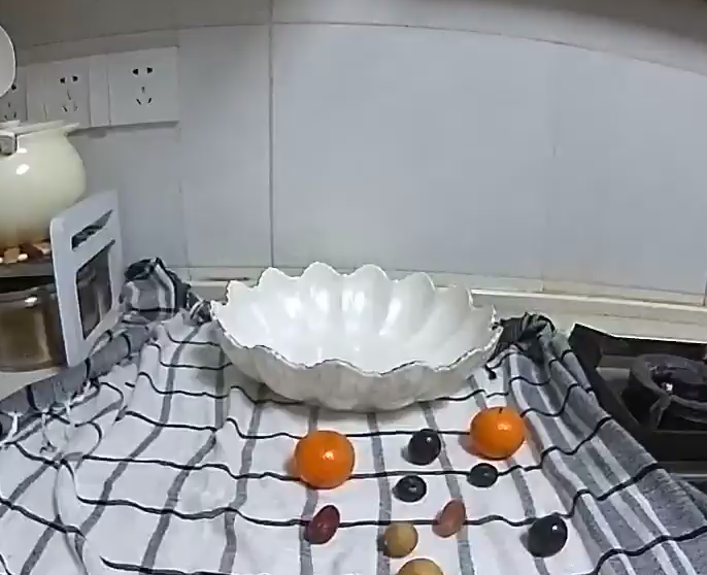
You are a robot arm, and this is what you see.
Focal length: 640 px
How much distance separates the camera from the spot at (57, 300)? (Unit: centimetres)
Roughly 58.8 centimetres from the viewpoint.
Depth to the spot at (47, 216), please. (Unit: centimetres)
59.8 centimetres or so.
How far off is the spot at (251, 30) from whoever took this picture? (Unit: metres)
Looks like 0.679 metres.
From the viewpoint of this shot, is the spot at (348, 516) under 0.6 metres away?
yes
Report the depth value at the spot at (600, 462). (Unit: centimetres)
46.2 centimetres from the camera.
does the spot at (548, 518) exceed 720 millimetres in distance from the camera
no
